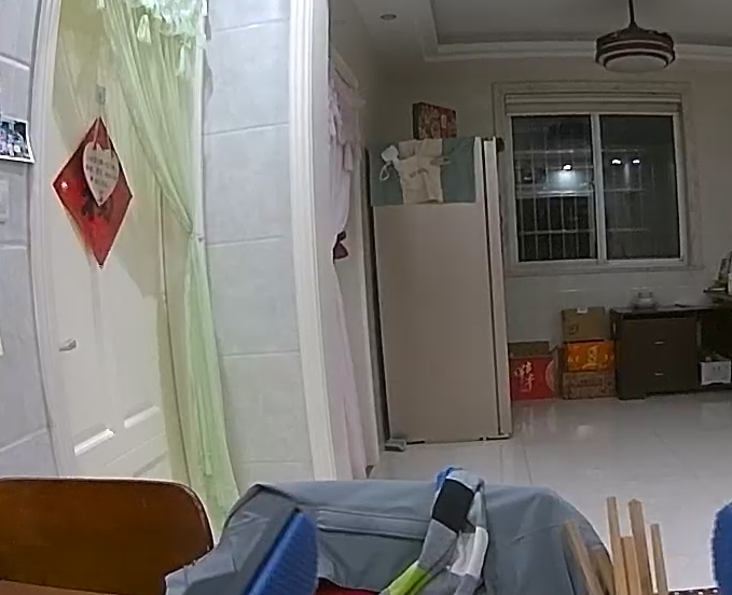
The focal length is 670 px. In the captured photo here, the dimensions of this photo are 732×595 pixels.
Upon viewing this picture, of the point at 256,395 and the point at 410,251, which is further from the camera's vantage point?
the point at 410,251

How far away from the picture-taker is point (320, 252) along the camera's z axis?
9.683 ft

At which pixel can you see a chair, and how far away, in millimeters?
[93, 533], 941 millimeters

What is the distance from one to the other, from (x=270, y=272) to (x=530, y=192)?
2.732 metres

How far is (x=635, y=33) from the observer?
361.8 cm

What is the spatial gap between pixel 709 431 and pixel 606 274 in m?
1.664

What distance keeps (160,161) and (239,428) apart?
1205mm

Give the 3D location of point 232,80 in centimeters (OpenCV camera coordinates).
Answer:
(-63.5, -97.3, 285.6)

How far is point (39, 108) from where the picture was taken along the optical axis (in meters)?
1.686

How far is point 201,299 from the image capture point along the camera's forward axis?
277.7 centimetres

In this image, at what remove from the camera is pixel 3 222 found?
1541mm

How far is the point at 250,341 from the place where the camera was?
9.443ft

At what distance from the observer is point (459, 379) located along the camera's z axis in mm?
4275

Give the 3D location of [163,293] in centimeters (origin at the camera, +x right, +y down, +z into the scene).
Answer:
(-81.4, -2.3, 255.8)

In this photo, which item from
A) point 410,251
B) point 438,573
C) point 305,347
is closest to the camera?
point 438,573

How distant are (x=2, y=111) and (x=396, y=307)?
3125 mm

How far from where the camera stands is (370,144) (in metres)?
4.567

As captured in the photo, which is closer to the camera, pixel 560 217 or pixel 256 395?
pixel 256 395
